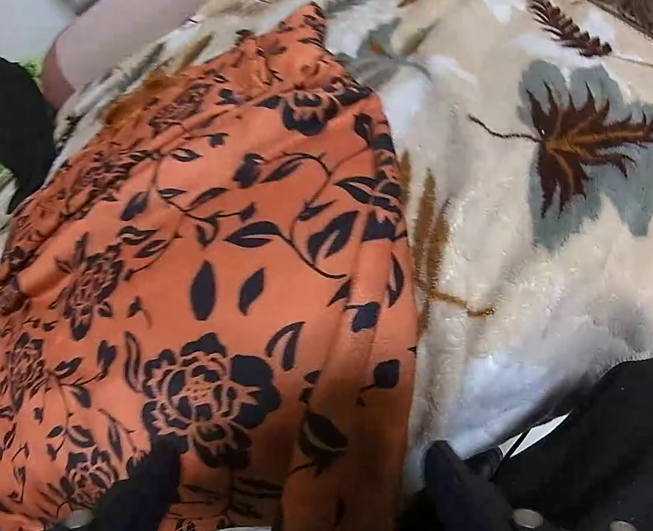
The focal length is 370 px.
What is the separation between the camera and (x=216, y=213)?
0.725 ft

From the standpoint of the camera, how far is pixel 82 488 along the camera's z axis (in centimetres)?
17.0

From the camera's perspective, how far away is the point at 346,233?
18.2 cm

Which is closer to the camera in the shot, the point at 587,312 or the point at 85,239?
the point at 587,312

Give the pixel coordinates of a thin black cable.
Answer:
(523, 437)

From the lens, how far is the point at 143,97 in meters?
0.409

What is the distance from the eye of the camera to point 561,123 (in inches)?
6.80

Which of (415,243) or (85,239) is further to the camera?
(85,239)

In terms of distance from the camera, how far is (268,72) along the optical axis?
0.979ft

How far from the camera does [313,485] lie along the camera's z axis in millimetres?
145

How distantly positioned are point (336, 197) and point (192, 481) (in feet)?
0.565

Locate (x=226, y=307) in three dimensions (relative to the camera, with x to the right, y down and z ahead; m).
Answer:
(-0.051, 0.021, 0.184)

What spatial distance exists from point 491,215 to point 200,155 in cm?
18.3

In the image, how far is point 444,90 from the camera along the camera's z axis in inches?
8.35

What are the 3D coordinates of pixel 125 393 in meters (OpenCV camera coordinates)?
(-0.114, 0.069, 0.177)

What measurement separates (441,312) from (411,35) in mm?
255

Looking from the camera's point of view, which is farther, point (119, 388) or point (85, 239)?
point (85, 239)

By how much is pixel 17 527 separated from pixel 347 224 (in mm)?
362
